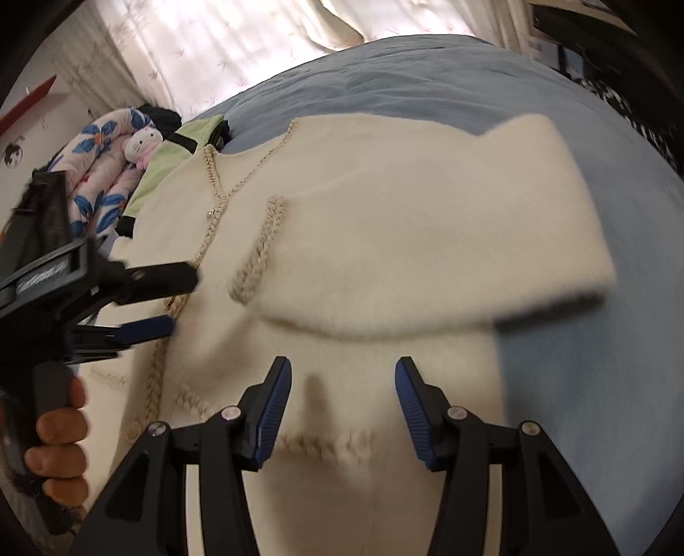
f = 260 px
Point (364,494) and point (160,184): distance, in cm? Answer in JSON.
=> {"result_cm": 56}
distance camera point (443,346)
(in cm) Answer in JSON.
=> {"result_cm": 12}
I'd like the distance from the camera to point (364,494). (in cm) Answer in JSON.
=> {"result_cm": 10}
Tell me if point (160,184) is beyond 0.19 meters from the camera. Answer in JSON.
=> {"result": true}
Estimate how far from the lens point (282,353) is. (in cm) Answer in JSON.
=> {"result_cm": 15}
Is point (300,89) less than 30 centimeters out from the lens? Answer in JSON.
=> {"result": false}
